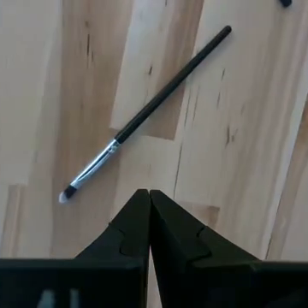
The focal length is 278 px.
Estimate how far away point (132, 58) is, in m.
0.17
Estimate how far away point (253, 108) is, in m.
0.19
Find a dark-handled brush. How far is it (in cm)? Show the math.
Location: (147, 107)
Edge pixels: (60, 201), (228, 26)
Apparent span = √((228 − 60)² + (201 − 26)²) = 243 px
True span ≈ 15.7 cm
Depth = focal length × true span / apparent span = 278 × 15.7 / 243 = 18.0 cm
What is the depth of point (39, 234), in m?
0.18
